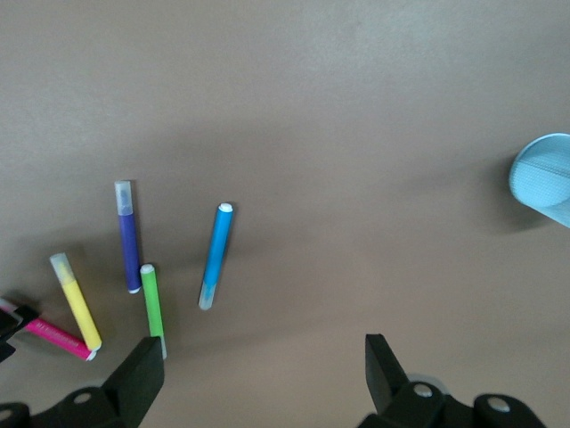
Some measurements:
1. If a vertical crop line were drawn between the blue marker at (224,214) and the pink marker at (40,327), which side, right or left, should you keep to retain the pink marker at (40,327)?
Left
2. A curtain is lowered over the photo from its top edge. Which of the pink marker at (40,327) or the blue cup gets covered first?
The blue cup
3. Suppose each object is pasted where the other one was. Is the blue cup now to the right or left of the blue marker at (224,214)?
Left
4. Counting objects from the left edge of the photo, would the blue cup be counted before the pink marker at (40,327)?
No
